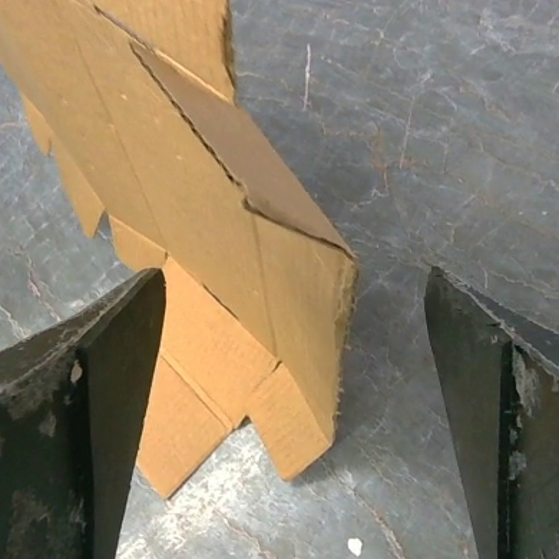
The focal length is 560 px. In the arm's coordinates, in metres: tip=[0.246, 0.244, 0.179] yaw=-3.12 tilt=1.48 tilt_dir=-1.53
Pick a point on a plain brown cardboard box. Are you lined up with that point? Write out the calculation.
Plain brown cardboard box: at (108, 22)
Spot straight below the gripper: (368, 429)
Gap right in the picture ≈ -0.038 m
Gap up in the picture ≈ 0.058 m
Picture right, in the arm's axes = (cos(yaw), sin(yaw)) = (cos(-3.12), sin(-3.12)) = (-1.000, -0.022)
Picture up, in the arm's axes = (-sin(yaw), cos(yaw)) = (0.022, -1.000)
Move = gap right · picture right + gap up · picture up = -0.038 · (-1.000, -0.022) + 0.058 · (0.022, -1.000) = (0.039, -0.057) m
New position = tip + move = (0.246, 0.244) + (0.039, -0.057) = (0.285, 0.187) m
Length of the move = √(0.039² + (-0.057)²) = 0.069 m
Lined up (within 0.02 m)? 0.069 ≥ 0.02, so no
